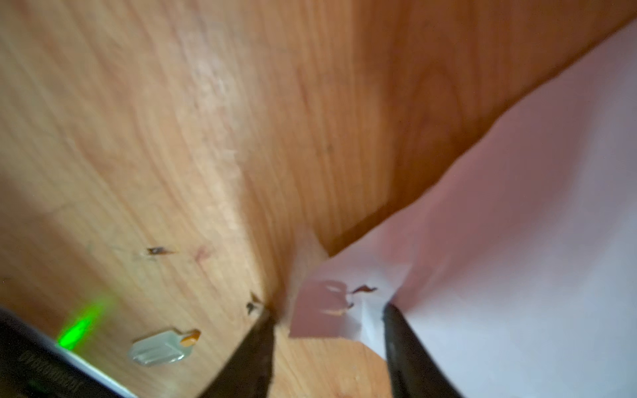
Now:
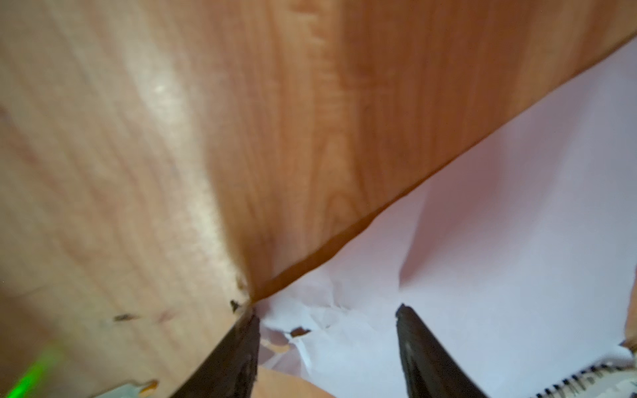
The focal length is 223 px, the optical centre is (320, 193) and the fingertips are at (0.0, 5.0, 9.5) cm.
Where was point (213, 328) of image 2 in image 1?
[256, 274]
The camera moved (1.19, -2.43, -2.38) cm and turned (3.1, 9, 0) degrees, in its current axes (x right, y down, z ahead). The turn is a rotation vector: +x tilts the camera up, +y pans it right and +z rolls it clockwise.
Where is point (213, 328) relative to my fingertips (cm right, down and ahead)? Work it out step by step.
Same point in image 1: (256, 274)
Lens distortion: small, but non-square pixels can throw off triangulation
Depth by eye ≈ 9.9 cm
Right of the camera ≈ -4.8 cm
Down from the camera ≈ 5.6 cm
Offset = (right, down, depth) - fingertips = (-4.8, 5.6, 9.9) - (0.0, 5.0, 9.5) = (-4.8, 0.6, 0.4) cm
Would the fingertips close on that exact spot? maybe
